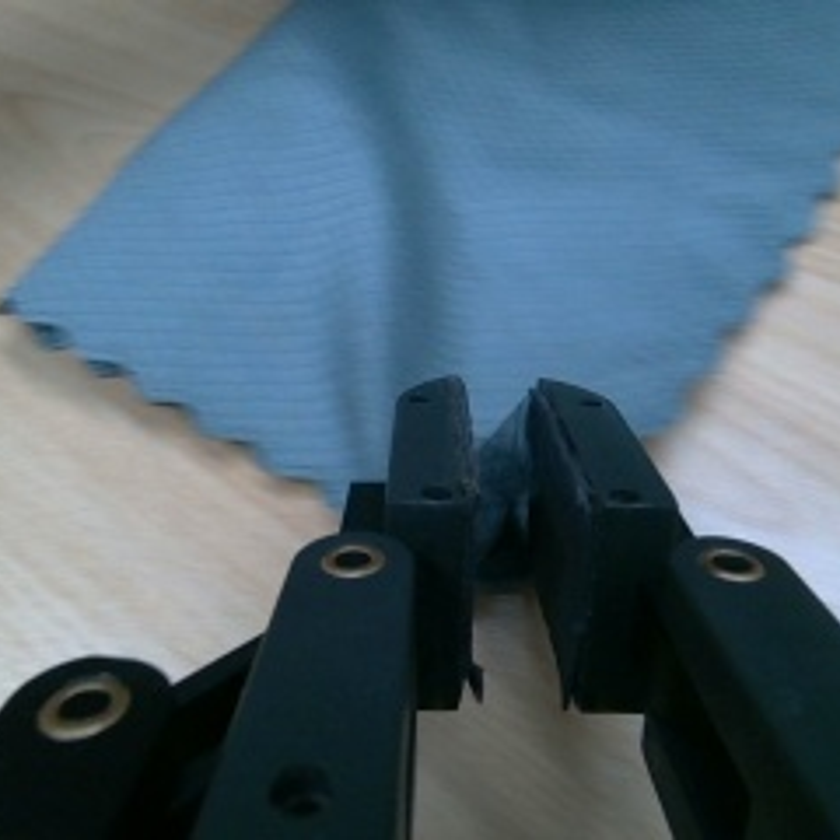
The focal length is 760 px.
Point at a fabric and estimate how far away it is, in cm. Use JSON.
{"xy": [484, 190], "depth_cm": 15.3}
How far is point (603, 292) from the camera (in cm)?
13.9
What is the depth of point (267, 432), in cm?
11.3
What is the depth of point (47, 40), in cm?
20.2
